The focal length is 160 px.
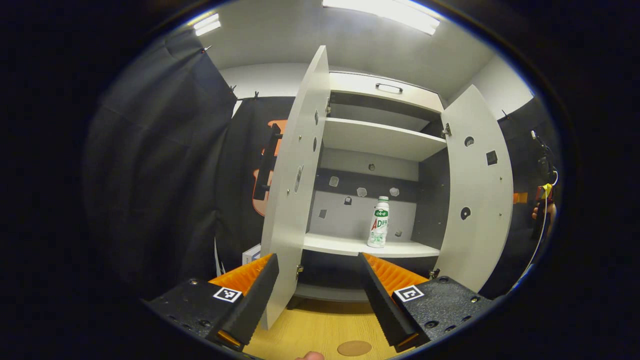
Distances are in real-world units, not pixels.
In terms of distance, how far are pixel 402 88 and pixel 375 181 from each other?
1.680 feet

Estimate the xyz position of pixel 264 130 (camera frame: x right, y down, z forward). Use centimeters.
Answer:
(-37.2, -40.8, 99.7)

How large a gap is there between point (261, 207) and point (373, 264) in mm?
895

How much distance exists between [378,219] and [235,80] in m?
2.43

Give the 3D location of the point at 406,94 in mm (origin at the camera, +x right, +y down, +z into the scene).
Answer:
(349, -398, 469)

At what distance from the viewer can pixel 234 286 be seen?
3.04 inches

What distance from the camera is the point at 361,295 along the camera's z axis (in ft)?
1.39

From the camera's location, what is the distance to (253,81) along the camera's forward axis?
4.918ft

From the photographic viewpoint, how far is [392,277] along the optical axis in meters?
0.09

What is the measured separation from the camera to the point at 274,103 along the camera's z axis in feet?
3.42

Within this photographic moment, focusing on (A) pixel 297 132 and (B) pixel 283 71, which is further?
(B) pixel 283 71

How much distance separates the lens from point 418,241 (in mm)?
591

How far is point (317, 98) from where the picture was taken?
33.5cm

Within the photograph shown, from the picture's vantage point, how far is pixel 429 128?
0.58 m

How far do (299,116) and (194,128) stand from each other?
74.9 centimetres

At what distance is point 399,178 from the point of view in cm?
73.3

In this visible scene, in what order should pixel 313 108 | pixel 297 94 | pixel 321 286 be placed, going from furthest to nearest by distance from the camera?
pixel 321 286 > pixel 313 108 > pixel 297 94

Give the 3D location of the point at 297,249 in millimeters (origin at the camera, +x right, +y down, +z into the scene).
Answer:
(-55, 192, 373)

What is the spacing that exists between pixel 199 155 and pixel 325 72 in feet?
2.56

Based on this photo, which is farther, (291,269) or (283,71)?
(283,71)

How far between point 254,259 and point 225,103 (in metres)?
1.08

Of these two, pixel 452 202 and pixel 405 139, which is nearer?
pixel 452 202

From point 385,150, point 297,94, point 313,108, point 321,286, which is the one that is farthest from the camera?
point 385,150
